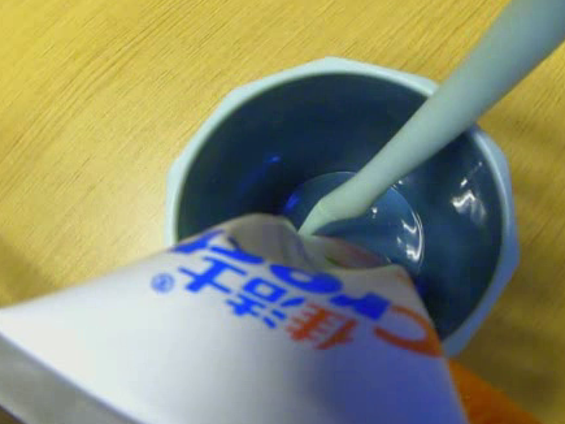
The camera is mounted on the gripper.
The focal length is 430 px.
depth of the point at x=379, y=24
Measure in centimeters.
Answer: 14.2 cm
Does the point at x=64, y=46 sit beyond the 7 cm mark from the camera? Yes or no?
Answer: yes
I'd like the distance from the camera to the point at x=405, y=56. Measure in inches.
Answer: 5.5 in
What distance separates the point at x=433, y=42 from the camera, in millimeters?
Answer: 138 mm
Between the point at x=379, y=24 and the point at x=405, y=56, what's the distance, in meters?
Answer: 0.020 m
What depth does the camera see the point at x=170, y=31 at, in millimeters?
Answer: 155 mm
